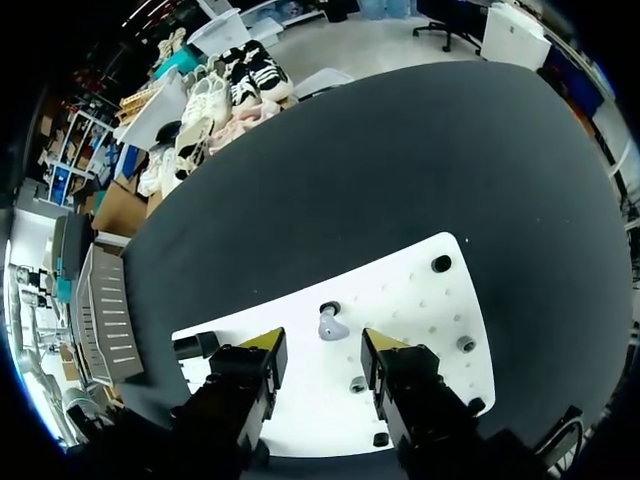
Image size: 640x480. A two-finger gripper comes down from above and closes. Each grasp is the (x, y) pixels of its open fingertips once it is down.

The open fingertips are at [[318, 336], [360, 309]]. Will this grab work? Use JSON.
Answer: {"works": true}

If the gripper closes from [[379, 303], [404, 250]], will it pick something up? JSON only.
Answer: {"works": false, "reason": "misses"}

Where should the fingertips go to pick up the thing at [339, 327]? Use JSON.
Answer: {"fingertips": [[325, 345], [351, 299]]}

